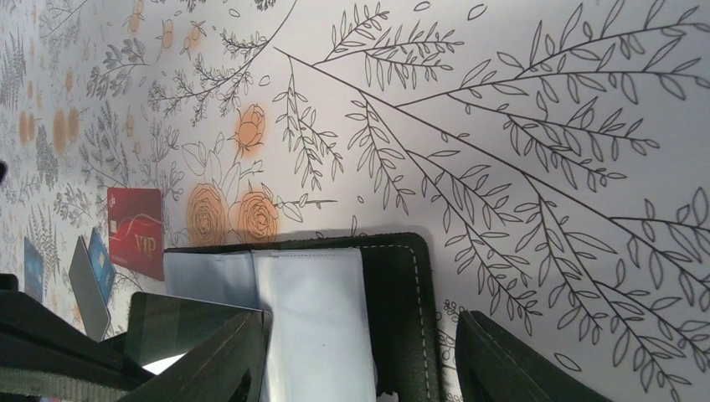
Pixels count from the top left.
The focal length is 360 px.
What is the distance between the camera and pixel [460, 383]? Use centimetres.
~9.7 cm.
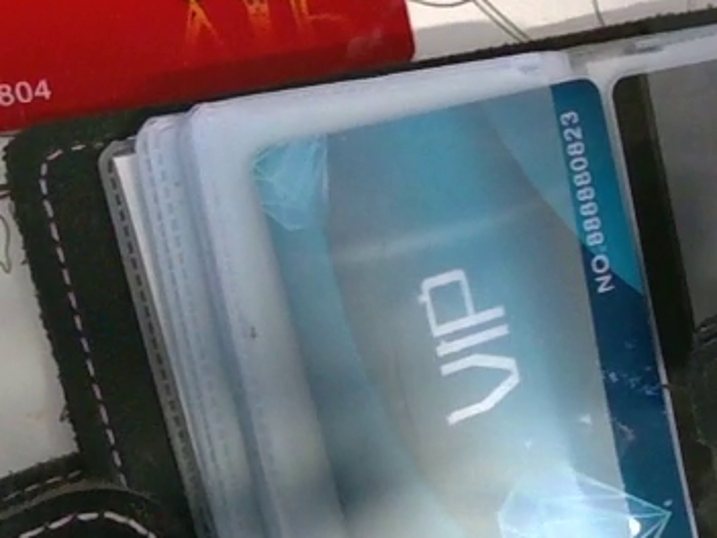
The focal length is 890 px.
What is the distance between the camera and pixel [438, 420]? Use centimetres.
~12.2 cm.
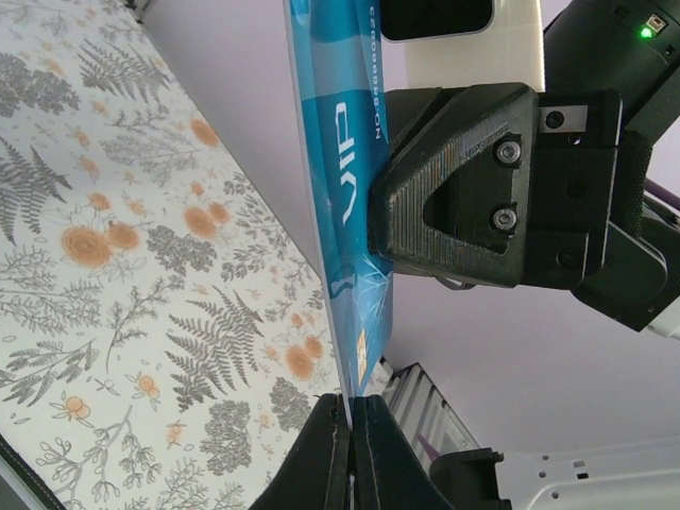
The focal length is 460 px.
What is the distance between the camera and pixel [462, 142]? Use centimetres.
~11.9 cm.
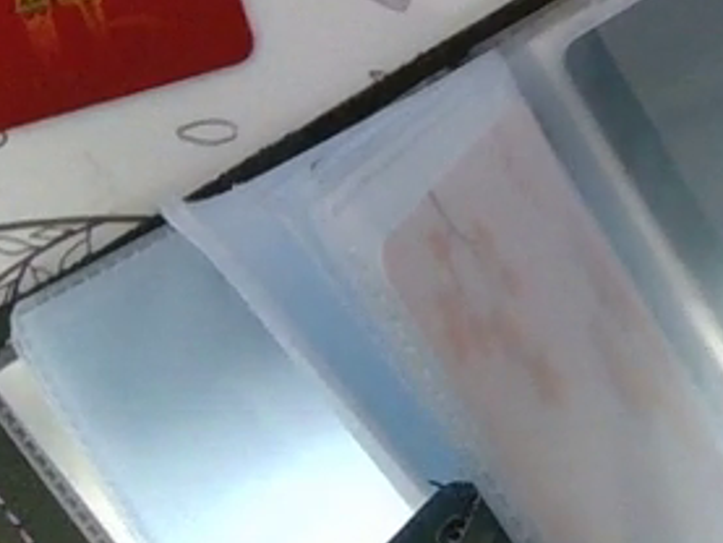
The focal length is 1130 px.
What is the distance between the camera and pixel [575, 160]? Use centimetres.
~14.3 cm.
